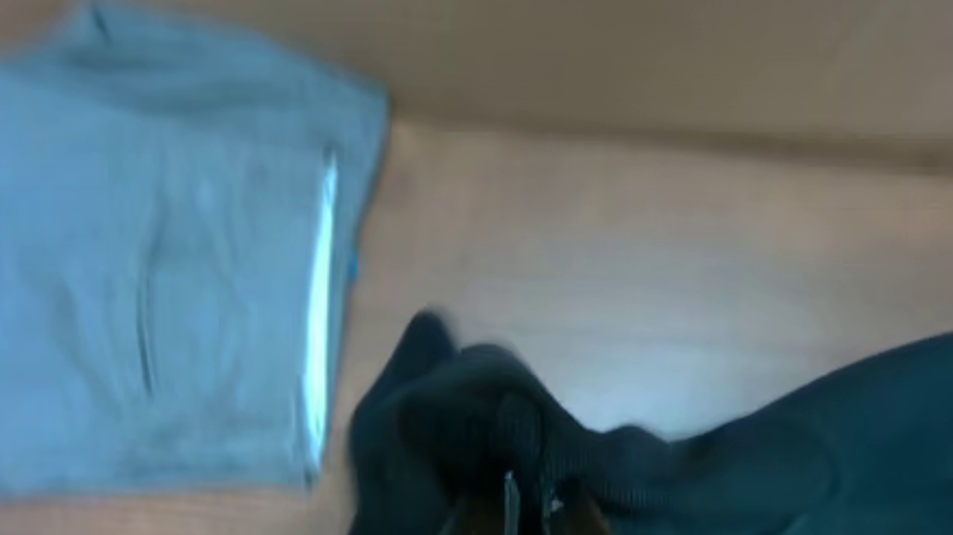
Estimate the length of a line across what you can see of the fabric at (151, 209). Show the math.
Actual size ≈ 31.1 cm
Edges: (96, 491), (189, 19)
Apparent size = √((189 − 96)² + (491 − 19)²) = 481 px
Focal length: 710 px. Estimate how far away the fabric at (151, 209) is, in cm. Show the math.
Distance = focal length × actual size / apparent size = 710 × 31.1 / 481 = 45.9 cm
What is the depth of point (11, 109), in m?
0.455
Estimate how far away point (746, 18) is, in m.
0.439
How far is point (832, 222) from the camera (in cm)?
57.4
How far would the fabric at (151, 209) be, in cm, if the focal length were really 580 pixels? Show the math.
Distance = focal length × actual size / apparent size = 580 × 31.1 / 481 = 37.5 cm
